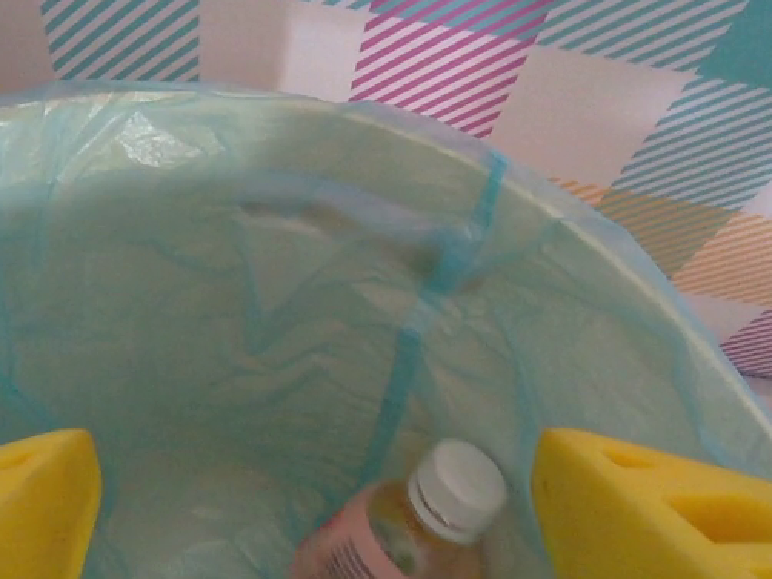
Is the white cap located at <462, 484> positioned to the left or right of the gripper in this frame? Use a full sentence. For alignment with the white cap located at <462, 484>, the direction of travel is right.
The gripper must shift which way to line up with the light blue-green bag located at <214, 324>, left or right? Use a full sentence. The lateral correction needed for the light blue-green bag located at <214, 324> is to the left.
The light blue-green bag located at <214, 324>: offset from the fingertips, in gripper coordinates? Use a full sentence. In the end effector's own frame, reaching the light blue-green bag located at <214, 324> takes a move of 3.8 centimeters left, 6.2 centimeters down and 12.8 centimeters forward.
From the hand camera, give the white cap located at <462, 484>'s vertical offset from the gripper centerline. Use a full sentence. The gripper's vertical error to the white cap located at <462, 484>, expressed in its own frame, is 8.9 centimeters down.
